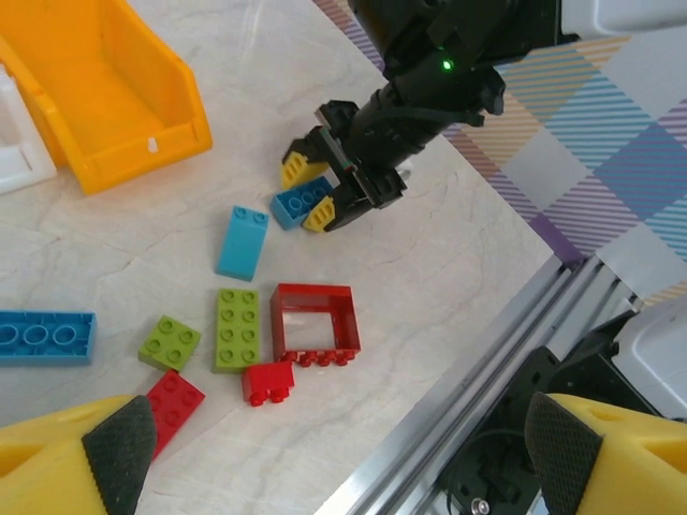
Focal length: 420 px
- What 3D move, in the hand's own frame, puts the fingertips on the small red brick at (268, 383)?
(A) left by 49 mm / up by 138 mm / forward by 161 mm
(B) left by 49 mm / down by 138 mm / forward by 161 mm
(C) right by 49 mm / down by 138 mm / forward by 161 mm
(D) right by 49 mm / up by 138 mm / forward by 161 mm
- B
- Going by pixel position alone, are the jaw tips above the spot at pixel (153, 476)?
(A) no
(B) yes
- B
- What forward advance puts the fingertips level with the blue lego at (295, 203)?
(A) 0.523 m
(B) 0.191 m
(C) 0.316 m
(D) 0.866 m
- C
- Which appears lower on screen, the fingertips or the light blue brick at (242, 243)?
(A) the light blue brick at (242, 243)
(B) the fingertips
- B
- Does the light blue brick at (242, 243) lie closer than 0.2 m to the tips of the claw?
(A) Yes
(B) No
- B
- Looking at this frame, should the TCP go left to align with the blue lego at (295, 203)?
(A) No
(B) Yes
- B
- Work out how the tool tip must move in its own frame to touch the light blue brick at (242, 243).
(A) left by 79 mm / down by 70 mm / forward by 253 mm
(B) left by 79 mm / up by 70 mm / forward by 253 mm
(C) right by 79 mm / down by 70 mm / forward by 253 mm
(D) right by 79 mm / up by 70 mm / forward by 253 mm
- A
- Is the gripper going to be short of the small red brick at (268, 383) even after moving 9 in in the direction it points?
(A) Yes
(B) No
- B
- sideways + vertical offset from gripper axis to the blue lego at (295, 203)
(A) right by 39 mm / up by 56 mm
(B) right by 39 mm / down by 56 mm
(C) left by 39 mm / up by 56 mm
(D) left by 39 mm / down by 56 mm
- D
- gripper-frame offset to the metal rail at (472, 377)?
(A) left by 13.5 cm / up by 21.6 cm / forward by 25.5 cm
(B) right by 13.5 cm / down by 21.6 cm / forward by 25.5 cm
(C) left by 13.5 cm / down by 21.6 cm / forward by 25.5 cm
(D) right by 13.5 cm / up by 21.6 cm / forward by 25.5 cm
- B
